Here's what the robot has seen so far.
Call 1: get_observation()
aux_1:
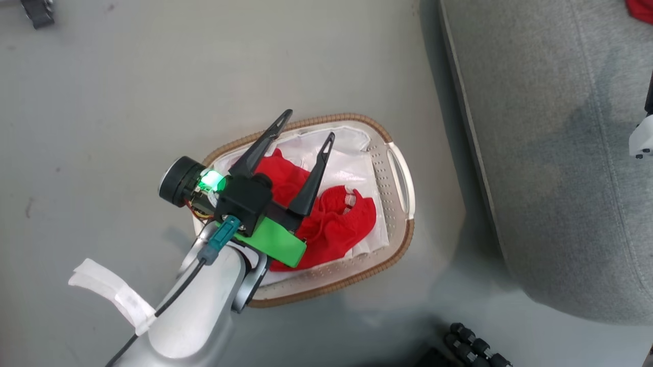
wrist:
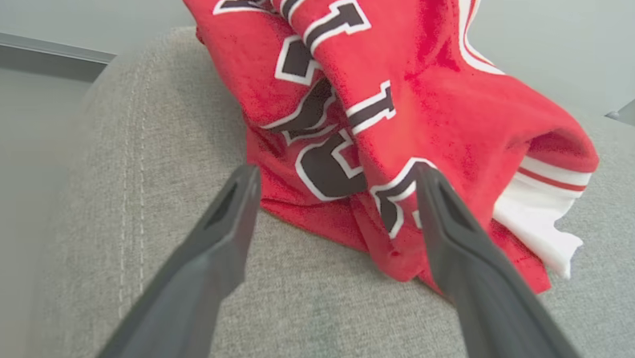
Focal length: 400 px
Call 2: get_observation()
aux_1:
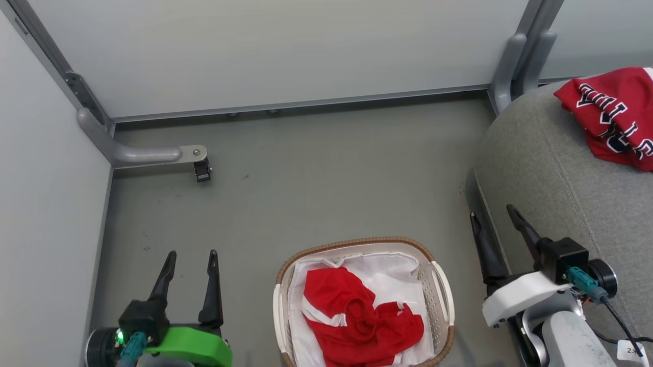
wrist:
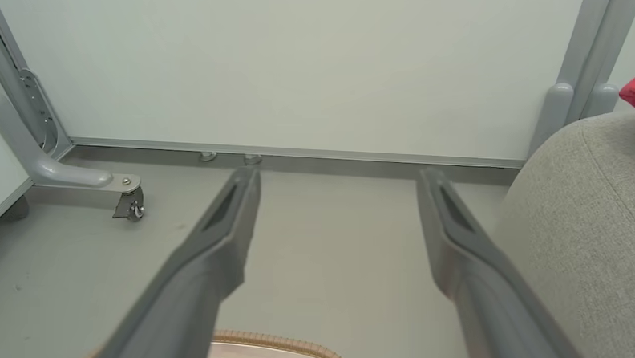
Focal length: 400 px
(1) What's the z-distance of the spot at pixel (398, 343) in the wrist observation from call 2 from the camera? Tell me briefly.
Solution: 51.5 centimetres, roughly.
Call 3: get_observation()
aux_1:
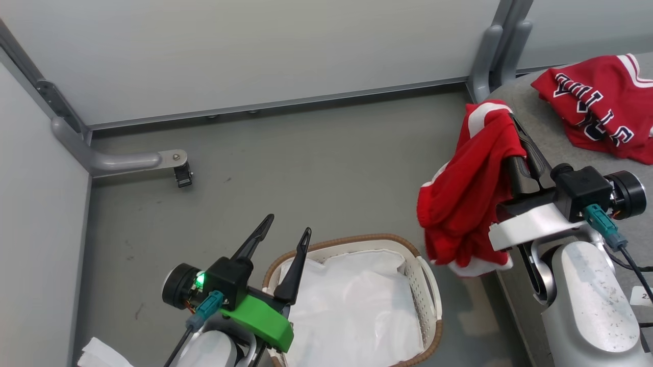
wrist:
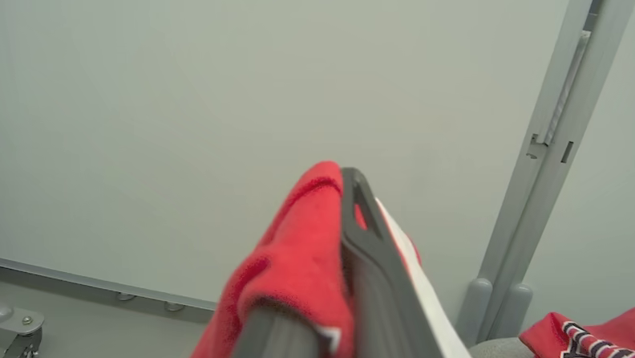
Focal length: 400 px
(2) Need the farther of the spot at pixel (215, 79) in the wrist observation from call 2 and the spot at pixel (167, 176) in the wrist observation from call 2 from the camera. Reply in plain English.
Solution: The spot at pixel (167, 176) in the wrist observation from call 2, by depth.
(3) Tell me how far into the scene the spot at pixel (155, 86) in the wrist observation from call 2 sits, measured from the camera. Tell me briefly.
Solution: Around 67.0 centimetres.
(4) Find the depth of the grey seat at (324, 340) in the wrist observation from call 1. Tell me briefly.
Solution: Looks like 13.1 centimetres.
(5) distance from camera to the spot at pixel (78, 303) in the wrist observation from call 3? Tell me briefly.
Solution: Depth: 75.4 centimetres.
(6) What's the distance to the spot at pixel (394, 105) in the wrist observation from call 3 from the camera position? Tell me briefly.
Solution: Roughly 54.2 centimetres.
